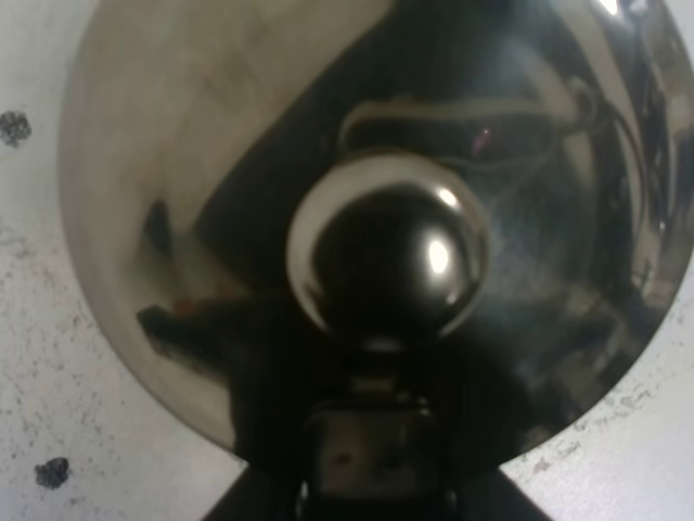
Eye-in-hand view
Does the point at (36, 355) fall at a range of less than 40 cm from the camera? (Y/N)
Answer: Y
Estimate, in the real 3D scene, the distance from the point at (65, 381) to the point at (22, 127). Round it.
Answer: around 7 cm
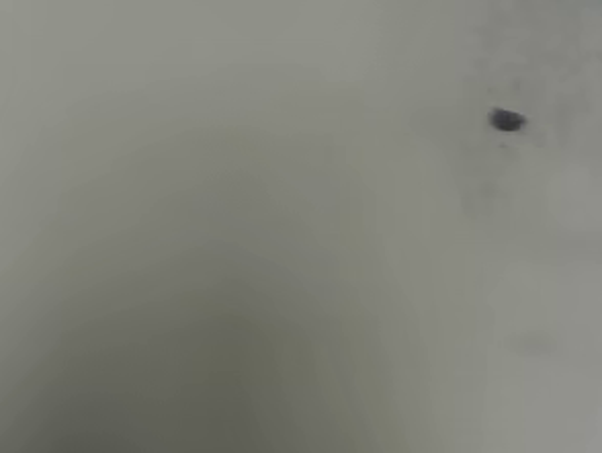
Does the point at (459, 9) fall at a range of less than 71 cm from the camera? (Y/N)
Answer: Y
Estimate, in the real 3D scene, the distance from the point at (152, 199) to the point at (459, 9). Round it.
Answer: around 13 cm
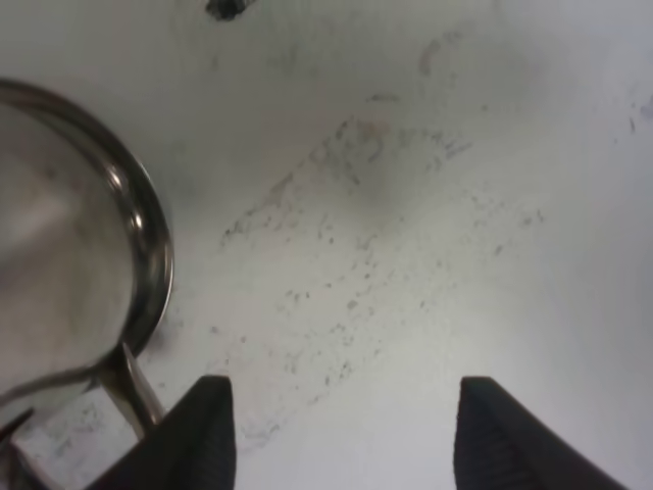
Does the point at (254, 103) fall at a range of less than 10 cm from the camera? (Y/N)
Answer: N
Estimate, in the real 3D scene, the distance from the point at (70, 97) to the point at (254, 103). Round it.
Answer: around 5 cm
